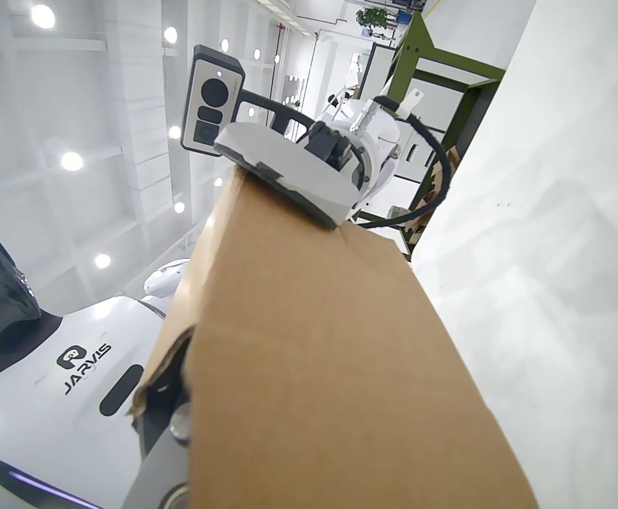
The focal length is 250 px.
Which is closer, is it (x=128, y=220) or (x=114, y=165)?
(x=114, y=165)

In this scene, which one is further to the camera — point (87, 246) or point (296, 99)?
point (296, 99)

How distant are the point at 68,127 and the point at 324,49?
17.841ft

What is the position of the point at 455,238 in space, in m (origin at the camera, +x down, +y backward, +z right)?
(-0.028, -0.459, 0.269)

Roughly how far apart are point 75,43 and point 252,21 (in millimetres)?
3790

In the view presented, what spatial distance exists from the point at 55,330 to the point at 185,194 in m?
5.217

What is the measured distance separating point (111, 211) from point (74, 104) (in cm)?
155.2

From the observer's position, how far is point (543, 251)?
270 millimetres

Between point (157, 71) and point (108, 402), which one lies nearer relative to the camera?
point (108, 402)

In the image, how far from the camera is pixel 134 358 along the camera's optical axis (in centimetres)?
32.6

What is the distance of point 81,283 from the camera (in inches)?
133.87

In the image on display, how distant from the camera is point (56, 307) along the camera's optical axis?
3.123 metres

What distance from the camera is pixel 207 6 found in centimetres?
376.3

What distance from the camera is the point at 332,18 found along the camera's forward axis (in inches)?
200.11

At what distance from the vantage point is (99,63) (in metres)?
2.983

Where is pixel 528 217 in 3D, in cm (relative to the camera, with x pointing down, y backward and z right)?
(-4.5, -30.2, 27.1)

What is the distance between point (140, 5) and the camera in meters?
2.994
